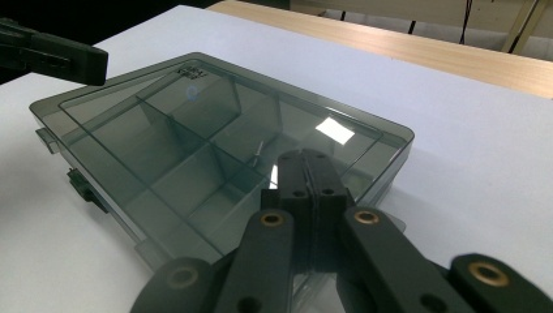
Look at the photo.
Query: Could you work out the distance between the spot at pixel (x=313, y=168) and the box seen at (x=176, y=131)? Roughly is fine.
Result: 15 centimetres
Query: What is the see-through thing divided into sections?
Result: A plastic compartment storage box
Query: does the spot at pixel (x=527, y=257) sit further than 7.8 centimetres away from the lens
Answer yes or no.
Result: yes
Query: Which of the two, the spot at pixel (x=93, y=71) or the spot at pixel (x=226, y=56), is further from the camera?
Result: the spot at pixel (x=226, y=56)
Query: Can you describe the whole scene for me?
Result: A transparent, grey-tinted plastic case with divided compartments sits on a white surface, with light reflecting off its lid. Dark gripper fingers reach in from the bottom of the view, and another dark device pokes in at the left. Behind them is a strip of light wood.
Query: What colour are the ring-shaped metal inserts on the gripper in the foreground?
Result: Gold or brass
